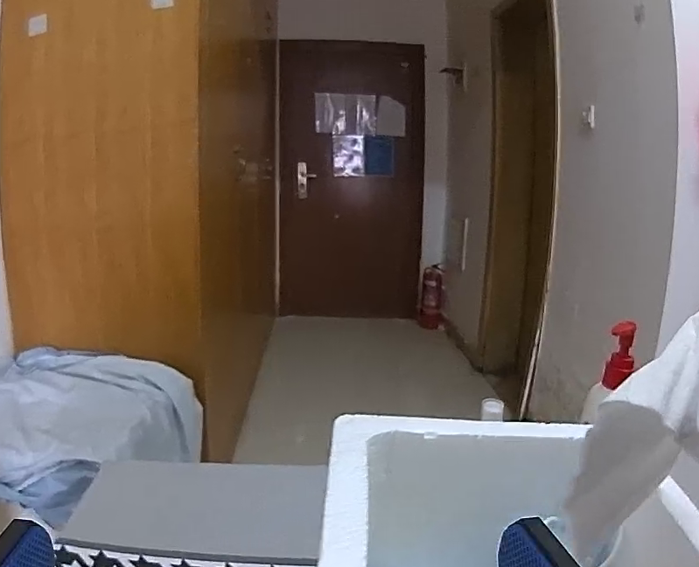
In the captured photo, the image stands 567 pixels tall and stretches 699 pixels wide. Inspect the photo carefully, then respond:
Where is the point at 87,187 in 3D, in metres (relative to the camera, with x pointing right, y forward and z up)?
(-0.683, 1.298, 0.276)

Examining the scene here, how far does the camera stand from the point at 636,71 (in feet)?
4.670

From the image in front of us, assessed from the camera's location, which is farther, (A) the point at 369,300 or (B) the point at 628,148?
(A) the point at 369,300

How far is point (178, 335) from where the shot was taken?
1393mm

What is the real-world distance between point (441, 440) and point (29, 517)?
3.275 ft

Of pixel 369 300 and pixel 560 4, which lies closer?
pixel 560 4

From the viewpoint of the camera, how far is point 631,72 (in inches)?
57.27

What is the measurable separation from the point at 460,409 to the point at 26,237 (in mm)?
1990

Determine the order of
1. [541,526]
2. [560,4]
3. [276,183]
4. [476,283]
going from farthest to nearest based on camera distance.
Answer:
[276,183], [476,283], [560,4], [541,526]

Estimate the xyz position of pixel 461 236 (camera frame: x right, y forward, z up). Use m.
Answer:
(0.731, 3.465, 0.317)

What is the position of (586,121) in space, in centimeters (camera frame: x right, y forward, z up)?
(87.8, 179.3, 61.4)

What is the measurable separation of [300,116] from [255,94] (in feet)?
4.248

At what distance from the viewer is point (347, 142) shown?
380.3 cm

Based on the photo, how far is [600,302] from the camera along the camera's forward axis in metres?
1.716

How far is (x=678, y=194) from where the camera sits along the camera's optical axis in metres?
1.275

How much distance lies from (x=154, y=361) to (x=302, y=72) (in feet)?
9.541

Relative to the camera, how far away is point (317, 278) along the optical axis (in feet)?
13.002

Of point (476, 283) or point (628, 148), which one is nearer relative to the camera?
point (628, 148)

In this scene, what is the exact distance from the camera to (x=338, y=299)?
3999 millimetres

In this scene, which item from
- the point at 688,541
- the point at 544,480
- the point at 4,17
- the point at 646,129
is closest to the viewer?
the point at 688,541

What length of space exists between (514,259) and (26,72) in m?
2.433

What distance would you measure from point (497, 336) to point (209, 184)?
1975 mm

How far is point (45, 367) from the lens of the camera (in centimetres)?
129.8
